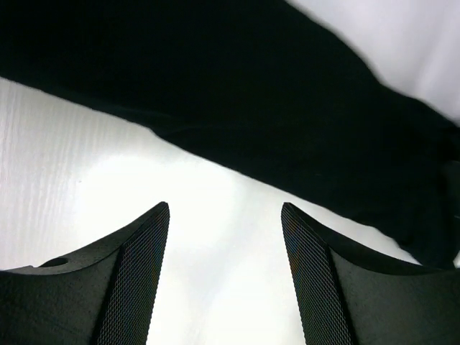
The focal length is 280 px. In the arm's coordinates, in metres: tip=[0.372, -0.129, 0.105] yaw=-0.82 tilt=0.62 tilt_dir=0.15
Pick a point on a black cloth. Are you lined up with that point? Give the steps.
Black cloth: at (240, 82)
Going straight down, the gripper lands at: (180, 155)
Error right in the image ≈ 0.045 m
Error up in the image ≈ 0.059 m
Image right, in the arm's axes = (cos(yaw), sin(yaw)) = (cos(-0.82), sin(-0.82)) = (0.682, -0.731)
Image up, in the arm's axes = (-sin(yaw), cos(yaw)) = (0.731, 0.682)
Move = error right × image right + error up × image up = 0.045 × (0.682, -0.731) + 0.059 × (0.731, 0.682) = (0.074, 0.007) m
New position = tip + move = (0.372, -0.129) + (0.074, 0.007) = (0.446, -0.122) m
Distance to move = √(0.074² + 0.007²) = 0.074 m
Lined up (within 0.02 m)? 0.074 ≥ 0.02, so no
